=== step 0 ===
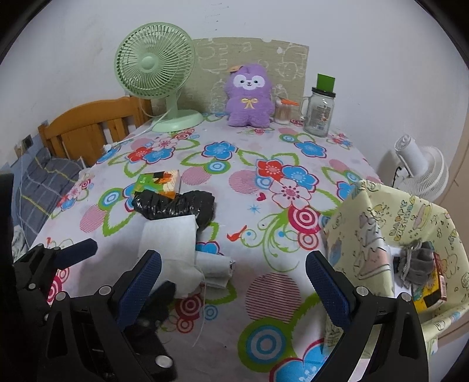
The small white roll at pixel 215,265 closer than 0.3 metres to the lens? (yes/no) Yes
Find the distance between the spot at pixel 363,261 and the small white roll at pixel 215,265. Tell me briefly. About 0.134 metres.
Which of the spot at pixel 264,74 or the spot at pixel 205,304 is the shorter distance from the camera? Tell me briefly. The closer one is the spot at pixel 205,304.
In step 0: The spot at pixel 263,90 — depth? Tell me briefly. I'd estimate 0.441 metres.
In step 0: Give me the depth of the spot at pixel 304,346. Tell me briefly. Around 0.121 metres.
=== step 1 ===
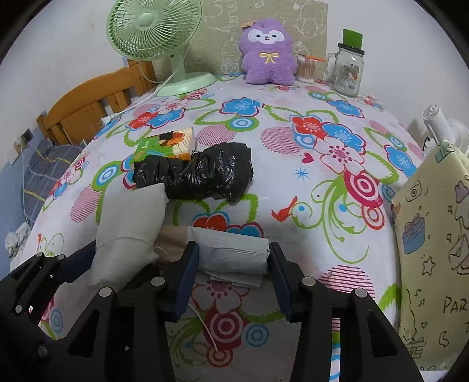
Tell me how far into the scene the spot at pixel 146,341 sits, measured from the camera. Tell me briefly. Around 0.041 metres.
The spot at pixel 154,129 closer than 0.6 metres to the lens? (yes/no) Yes
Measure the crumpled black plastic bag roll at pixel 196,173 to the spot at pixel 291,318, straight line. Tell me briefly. Around 0.122 metres, point to point.
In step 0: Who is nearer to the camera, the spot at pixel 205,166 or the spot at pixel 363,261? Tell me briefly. The spot at pixel 363,261 is nearer.
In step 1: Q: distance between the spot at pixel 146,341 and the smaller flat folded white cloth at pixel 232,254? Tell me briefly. About 0.077 metres.
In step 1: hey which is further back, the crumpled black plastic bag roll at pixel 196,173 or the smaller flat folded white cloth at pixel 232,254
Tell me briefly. The crumpled black plastic bag roll, by depth.
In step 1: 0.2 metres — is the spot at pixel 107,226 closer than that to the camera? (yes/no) Yes
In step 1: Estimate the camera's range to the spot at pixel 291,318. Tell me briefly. Somewhere near 0.063 metres.
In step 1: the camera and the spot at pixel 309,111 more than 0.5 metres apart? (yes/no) No
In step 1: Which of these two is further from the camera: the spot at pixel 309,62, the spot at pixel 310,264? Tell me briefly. It would be the spot at pixel 309,62.
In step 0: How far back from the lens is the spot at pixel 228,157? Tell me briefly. Looks like 0.358 metres.
